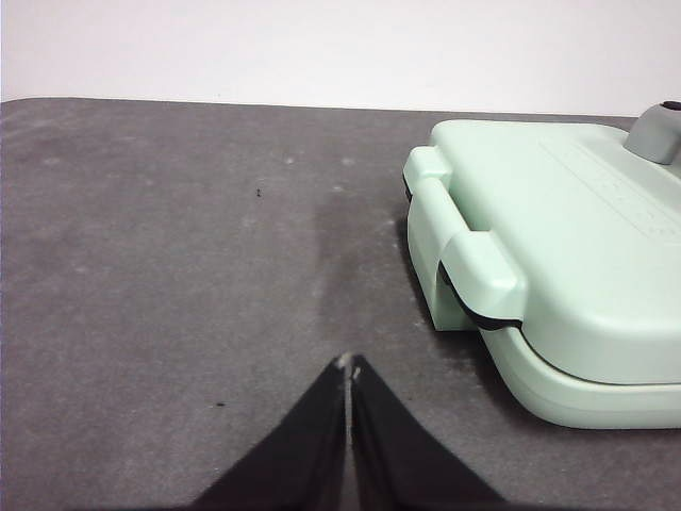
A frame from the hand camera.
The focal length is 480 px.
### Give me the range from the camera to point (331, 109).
68.5 cm

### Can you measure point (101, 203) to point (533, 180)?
34.5 cm

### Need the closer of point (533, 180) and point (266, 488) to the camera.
point (266, 488)

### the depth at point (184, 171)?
48.0 cm

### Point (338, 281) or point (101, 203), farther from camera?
point (101, 203)

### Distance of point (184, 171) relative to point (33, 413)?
29.0 cm

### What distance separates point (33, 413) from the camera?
24.0 cm

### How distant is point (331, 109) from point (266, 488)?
66.1 cm

